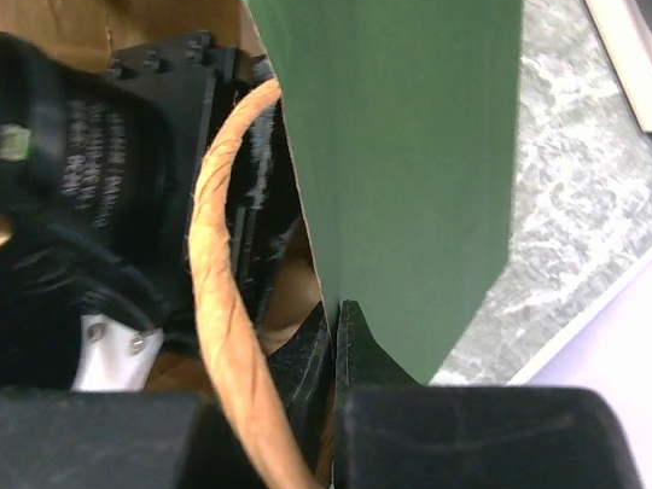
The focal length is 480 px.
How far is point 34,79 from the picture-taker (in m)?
0.109

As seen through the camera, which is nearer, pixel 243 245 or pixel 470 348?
pixel 243 245

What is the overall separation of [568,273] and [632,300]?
9.5 cm

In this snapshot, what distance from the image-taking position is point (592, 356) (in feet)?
1.538

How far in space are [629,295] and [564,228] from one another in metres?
0.124

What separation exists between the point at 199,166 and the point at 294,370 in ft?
0.245

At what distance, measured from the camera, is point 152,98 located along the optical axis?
0.149 meters

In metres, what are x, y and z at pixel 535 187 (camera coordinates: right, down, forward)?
(0.189, -0.051, 0.417)

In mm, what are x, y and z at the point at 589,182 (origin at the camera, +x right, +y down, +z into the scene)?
(245, -57, 425)

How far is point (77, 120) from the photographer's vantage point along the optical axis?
0.114 metres

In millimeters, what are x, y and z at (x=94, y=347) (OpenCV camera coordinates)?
(-74, 33, 155)

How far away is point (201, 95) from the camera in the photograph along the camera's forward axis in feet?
0.460

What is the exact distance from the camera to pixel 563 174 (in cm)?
41.9

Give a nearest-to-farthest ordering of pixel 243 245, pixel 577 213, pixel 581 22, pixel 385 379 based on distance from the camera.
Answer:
pixel 385 379 < pixel 243 245 < pixel 581 22 < pixel 577 213

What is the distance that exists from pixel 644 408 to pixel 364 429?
482mm

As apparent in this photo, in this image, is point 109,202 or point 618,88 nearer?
point 109,202

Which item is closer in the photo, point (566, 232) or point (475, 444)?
point (475, 444)

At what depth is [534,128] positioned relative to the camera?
40.4 cm

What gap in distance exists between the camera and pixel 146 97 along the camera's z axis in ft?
0.494

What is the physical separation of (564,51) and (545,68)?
0.073 feet

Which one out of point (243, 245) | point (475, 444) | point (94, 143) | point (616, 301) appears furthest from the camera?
point (616, 301)

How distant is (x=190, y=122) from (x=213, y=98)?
0.010 metres

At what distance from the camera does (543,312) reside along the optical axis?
450mm
